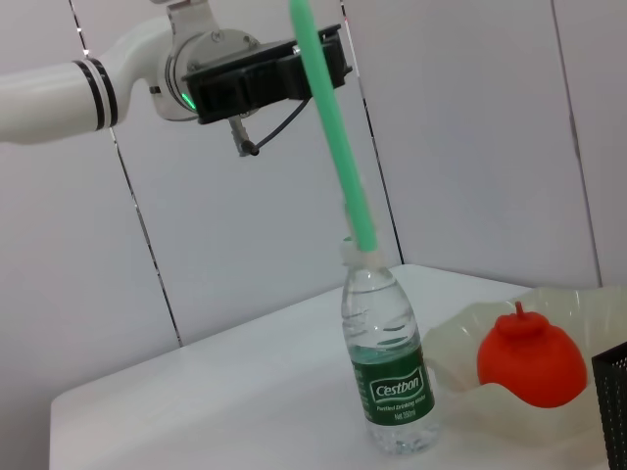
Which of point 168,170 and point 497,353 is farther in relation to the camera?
point 168,170

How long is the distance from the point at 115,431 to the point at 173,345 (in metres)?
0.25

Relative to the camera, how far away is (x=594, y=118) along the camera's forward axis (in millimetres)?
629

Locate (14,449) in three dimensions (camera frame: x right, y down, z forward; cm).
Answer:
(-42.1, 29.5, 82.3)

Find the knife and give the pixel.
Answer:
(333, 137)

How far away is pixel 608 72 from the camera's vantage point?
0.60m

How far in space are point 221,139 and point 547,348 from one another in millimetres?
586

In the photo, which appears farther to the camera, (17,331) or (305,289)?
(305,289)

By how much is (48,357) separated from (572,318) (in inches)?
26.73

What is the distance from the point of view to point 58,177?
2.701 feet

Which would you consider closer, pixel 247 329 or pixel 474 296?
pixel 474 296

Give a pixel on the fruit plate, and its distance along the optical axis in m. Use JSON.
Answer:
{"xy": [460, 343], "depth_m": 0.565}

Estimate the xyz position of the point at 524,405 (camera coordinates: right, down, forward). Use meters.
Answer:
(0.144, 0.119, 0.421)

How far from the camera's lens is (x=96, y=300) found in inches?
33.64

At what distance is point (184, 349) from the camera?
0.88m

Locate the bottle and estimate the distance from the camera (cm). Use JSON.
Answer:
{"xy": [392, 376], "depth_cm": 45.9}

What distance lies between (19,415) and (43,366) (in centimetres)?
7.2

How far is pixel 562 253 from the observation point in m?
0.72

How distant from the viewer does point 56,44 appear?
0.81 metres

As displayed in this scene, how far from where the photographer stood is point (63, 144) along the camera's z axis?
823 mm
